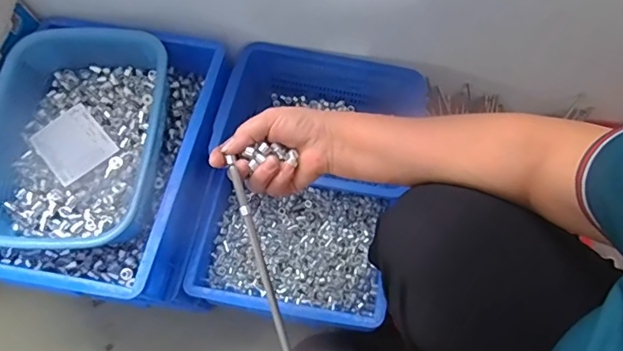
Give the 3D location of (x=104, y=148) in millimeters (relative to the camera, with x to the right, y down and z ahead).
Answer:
(-303, -39, 715)

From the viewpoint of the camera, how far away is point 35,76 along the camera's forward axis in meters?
0.778

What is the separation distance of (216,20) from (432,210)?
1.791 feet

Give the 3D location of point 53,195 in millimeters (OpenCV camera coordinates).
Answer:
(-376, 30, 718)

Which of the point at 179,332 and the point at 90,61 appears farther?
the point at 179,332

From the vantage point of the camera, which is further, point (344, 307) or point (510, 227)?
point (344, 307)

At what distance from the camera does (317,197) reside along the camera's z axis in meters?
0.765

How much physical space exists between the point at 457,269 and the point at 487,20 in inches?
17.60

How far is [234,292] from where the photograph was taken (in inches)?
28.08

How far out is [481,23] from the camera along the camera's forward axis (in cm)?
68.7

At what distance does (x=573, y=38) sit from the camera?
27.23 inches

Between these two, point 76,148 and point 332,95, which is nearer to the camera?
point 76,148

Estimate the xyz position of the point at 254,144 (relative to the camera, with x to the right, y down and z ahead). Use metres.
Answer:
(-0.055, -0.031, 0.466)

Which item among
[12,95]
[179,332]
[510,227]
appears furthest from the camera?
[179,332]

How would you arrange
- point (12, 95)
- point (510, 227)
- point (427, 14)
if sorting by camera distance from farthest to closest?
point (12, 95) → point (427, 14) → point (510, 227)

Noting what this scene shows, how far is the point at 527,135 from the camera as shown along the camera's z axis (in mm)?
391

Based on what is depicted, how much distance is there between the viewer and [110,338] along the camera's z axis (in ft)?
2.951

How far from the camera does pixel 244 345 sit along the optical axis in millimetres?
883

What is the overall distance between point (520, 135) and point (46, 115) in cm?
70.8

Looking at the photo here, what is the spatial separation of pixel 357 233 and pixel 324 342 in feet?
0.635

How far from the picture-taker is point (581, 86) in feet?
2.540

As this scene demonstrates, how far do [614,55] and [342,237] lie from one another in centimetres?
51.8

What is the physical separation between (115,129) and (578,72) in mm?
756
